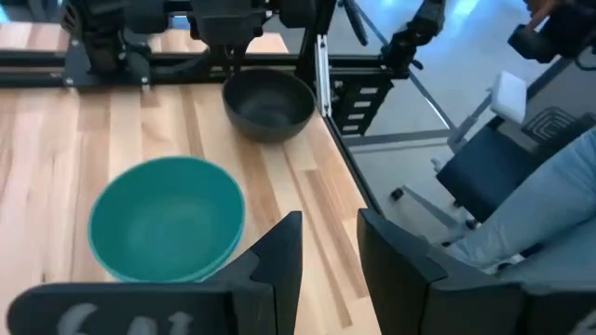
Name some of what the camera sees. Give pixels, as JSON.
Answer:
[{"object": "chair", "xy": [521, 177]}]

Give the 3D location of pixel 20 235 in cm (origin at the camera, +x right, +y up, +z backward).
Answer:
(-32.5, -7.6, -34.5)

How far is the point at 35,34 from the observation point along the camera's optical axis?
552 mm

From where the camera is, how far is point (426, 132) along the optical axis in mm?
2050

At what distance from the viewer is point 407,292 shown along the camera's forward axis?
67 mm

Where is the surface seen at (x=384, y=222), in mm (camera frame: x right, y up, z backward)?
(25, -16, -92)

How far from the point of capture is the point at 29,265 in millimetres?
330

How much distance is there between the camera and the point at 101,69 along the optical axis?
493 millimetres

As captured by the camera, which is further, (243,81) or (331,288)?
(243,81)

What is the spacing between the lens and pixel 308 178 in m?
0.495

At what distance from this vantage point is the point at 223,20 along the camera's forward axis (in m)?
0.262

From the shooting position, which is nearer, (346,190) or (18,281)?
(18,281)

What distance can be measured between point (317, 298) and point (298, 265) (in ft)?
1.050

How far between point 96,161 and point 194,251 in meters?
0.207

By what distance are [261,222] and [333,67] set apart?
435 millimetres

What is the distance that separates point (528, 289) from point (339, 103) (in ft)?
2.405

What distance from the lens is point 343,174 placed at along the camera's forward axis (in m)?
0.518
